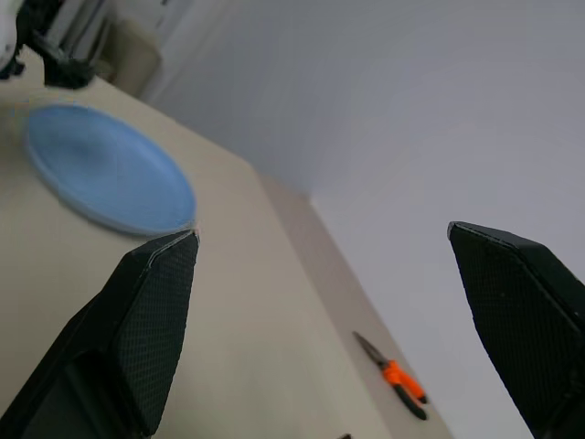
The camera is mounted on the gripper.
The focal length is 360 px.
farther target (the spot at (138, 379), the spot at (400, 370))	spot at (400, 370)
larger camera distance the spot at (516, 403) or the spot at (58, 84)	spot at (58, 84)
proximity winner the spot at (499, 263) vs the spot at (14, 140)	spot at (499, 263)
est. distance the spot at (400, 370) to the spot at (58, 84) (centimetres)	56.3
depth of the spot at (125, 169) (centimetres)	43.2
